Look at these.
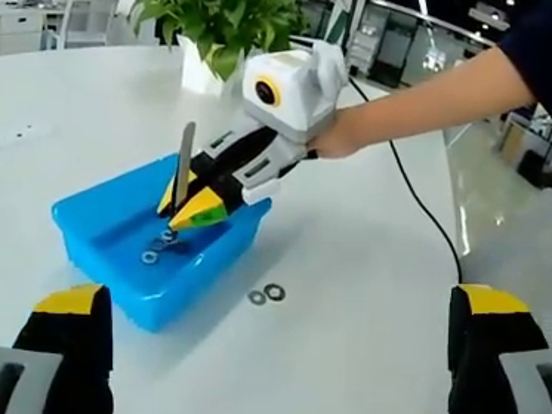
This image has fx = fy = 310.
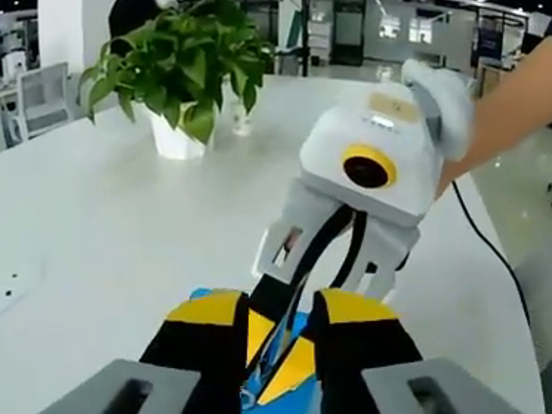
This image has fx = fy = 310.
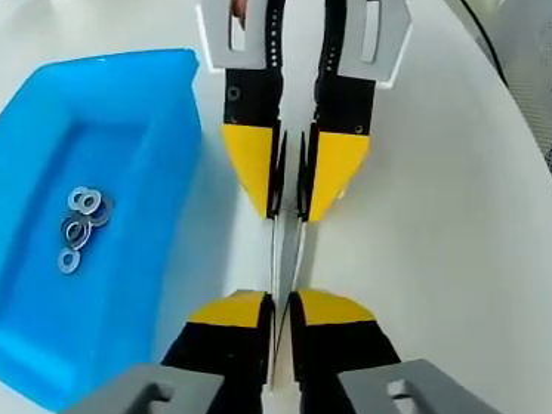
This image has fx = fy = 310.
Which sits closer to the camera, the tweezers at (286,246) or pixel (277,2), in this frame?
Pixel (277,2)
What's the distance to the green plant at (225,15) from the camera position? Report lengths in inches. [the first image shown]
19.6 in
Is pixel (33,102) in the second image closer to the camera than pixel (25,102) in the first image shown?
No
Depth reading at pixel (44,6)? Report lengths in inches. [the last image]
14.0 in
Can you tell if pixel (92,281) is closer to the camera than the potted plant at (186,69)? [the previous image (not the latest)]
Yes
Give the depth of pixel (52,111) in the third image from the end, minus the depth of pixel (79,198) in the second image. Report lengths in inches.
-2.5 in
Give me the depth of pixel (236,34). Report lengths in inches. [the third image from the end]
22.1 in
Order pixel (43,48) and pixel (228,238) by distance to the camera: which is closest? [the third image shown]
Pixel (228,238)
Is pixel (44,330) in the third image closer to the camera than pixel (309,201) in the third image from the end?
Yes
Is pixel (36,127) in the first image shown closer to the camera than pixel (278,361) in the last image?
No
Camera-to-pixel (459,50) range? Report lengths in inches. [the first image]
167.1 in
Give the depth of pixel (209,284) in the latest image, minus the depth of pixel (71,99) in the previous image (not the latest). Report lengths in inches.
-76.8 in
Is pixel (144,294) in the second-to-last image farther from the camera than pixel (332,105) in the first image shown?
Yes
